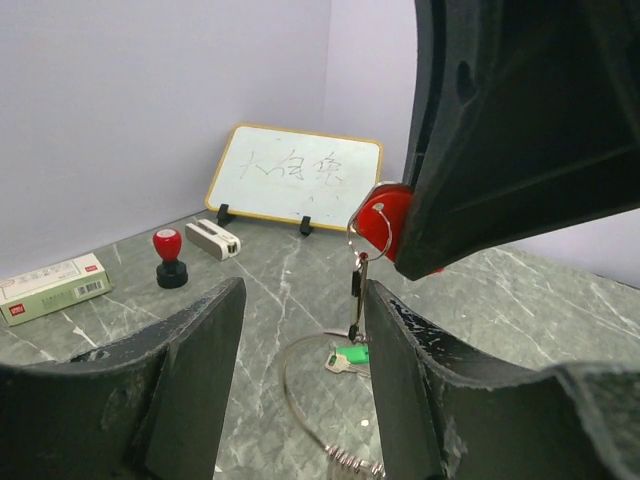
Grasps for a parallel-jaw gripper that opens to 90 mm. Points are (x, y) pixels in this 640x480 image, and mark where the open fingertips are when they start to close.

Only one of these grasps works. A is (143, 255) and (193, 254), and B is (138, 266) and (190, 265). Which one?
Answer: A

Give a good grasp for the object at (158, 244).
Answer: [[139, 260], [198, 248]]

